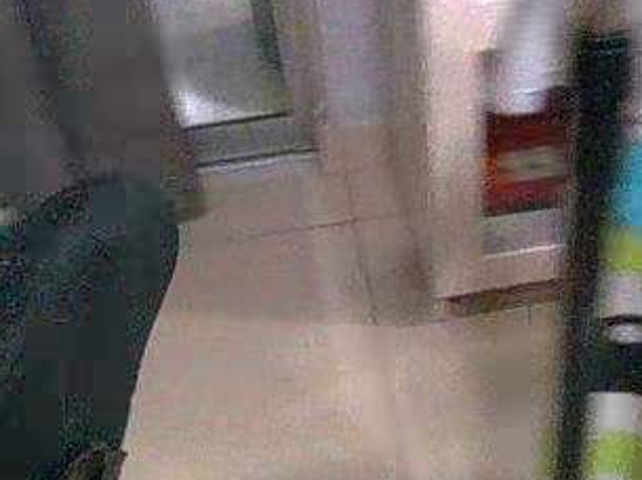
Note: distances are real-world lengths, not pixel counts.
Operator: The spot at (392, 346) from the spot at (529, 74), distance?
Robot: 70.9 cm.
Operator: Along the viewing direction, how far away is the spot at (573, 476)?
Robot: 50.1 cm.
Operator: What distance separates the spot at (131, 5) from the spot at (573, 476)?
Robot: 81.9 cm.
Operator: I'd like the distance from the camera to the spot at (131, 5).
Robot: 108.1 cm.
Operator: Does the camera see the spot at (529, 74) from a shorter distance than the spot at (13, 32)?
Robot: Yes.
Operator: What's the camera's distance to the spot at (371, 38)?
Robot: 123.6 cm.
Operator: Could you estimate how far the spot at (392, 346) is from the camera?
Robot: 115.1 cm.
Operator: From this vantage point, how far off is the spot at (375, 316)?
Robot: 119.0 cm.
